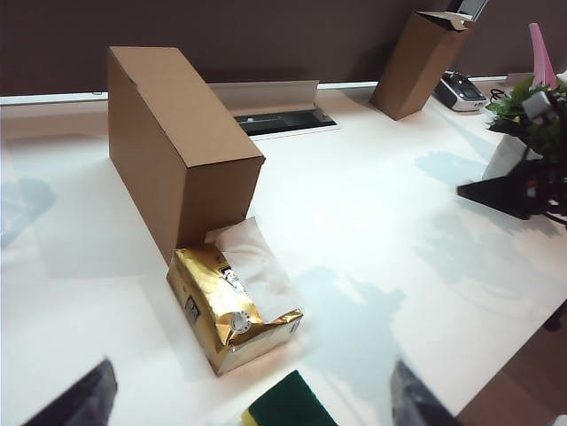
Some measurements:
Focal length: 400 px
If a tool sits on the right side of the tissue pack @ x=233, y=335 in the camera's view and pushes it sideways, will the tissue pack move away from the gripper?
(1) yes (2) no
1
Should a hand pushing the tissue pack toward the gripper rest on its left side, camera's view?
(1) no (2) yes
2
